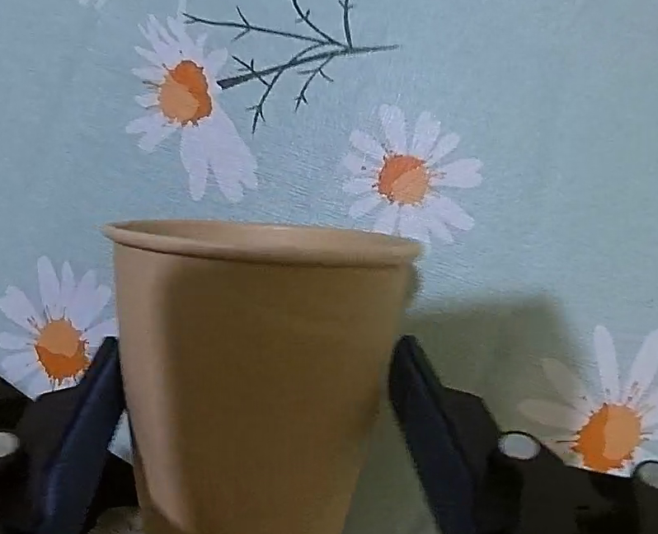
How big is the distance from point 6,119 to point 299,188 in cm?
12.4

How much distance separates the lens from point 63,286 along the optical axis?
0.160m

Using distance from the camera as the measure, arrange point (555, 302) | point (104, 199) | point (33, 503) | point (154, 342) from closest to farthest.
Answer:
point (33, 503) < point (154, 342) < point (555, 302) < point (104, 199)

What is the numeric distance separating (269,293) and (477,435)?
46 millimetres

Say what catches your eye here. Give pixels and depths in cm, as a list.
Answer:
- daisy tablecloth (508, 71): 13.8 cm
- tan paper cup (260, 401): 8.7 cm

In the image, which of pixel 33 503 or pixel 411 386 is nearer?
pixel 33 503

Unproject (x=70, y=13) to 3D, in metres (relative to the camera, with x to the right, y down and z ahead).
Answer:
(-0.098, -0.098, 0.160)

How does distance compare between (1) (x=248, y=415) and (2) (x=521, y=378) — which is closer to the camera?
(1) (x=248, y=415)

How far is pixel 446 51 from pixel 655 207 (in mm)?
81

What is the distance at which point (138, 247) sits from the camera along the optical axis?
83 mm

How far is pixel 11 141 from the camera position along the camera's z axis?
6.46 inches

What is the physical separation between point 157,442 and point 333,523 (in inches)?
1.82

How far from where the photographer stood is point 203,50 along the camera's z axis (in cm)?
15.2

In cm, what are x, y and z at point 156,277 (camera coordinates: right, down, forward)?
(-2.9, 0.2, 8.3)

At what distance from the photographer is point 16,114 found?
6.44 inches

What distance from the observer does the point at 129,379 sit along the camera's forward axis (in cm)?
9.5

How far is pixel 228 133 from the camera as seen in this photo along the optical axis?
0.494 feet

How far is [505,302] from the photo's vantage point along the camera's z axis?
0.139m
